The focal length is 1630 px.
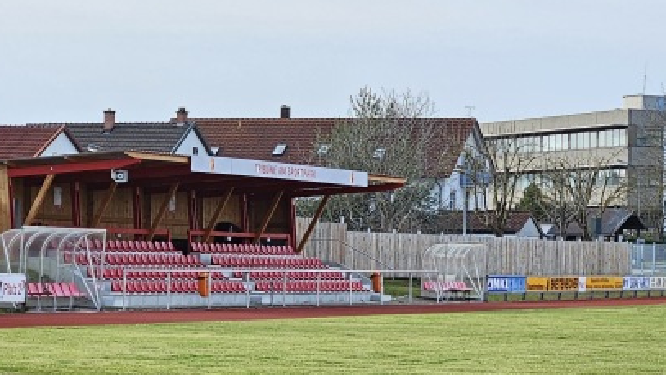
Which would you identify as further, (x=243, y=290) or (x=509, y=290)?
(x=509, y=290)

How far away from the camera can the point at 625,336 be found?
33873 millimetres

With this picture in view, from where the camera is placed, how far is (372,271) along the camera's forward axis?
193 feet

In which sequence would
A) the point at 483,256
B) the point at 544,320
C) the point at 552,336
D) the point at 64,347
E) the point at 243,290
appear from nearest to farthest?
the point at 64,347, the point at 552,336, the point at 544,320, the point at 243,290, the point at 483,256

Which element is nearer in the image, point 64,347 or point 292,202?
point 64,347

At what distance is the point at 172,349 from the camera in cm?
2781

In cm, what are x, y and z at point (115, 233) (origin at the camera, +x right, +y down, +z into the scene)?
(-731, 154, 5495)

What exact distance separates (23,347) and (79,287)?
18.6m

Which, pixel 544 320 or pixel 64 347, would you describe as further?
pixel 544 320

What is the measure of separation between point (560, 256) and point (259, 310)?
28460 mm

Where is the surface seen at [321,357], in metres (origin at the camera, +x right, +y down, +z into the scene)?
(-0.18, 2.72, 26.06)

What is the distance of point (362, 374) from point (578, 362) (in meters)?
4.26

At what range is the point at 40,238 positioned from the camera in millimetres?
45871

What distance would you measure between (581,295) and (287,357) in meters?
44.1

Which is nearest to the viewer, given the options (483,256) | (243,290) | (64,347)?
(64,347)

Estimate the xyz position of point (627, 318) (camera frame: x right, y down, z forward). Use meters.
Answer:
(8.00, 3.55, 44.08)

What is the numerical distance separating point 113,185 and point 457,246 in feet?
48.9

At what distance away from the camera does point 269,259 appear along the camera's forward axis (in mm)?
58241

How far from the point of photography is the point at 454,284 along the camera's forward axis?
2367 inches

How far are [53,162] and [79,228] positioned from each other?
2185 mm

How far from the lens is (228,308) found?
49.1 metres

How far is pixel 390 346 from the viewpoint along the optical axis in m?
29.6

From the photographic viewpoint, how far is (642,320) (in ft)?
141
